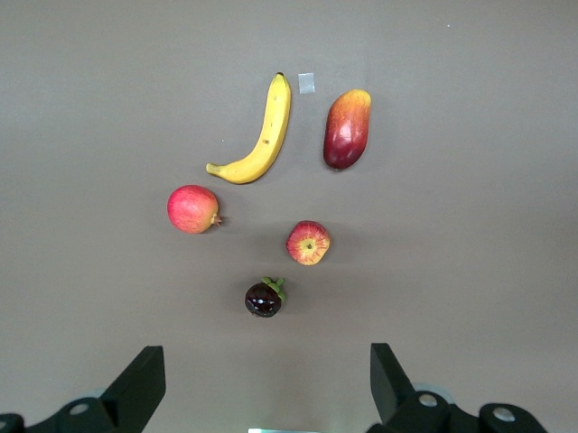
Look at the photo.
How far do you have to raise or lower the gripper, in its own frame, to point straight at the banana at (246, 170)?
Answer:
4.2 inches up
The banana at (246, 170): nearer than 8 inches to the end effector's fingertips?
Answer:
nope
